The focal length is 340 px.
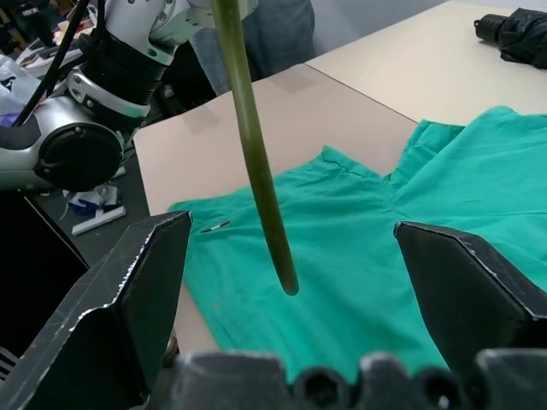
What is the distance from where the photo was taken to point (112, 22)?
0.244 meters

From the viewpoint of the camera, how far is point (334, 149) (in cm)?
44.1

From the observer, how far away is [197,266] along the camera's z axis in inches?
13.95

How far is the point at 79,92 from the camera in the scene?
0.262 m

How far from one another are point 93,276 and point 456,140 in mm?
402

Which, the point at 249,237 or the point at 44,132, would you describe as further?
the point at 249,237

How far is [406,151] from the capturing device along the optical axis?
1.320 ft

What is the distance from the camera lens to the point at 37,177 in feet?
0.894

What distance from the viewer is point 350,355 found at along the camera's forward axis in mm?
246

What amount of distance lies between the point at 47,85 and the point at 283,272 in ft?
0.883

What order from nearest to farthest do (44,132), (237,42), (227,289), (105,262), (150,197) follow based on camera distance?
(105,262) → (237,42) → (44,132) → (227,289) → (150,197)

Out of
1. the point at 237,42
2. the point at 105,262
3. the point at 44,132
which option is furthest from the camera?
the point at 44,132

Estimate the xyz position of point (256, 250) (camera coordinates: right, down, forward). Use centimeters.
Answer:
(-1.5, 5.0, 35.9)

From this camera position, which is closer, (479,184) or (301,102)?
(479,184)

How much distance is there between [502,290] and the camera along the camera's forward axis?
6.1 cm

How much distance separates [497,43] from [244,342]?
612 millimetres

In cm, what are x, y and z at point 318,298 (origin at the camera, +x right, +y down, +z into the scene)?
(4.1, 8.2, 29.3)

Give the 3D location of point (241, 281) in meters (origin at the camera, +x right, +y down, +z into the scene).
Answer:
(-0.029, 0.076, 0.330)

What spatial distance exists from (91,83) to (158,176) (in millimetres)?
279

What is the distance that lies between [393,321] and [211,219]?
24.3 centimetres

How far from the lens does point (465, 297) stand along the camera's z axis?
0.232ft

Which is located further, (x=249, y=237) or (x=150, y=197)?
(x=150, y=197)

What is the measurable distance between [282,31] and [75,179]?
745 mm
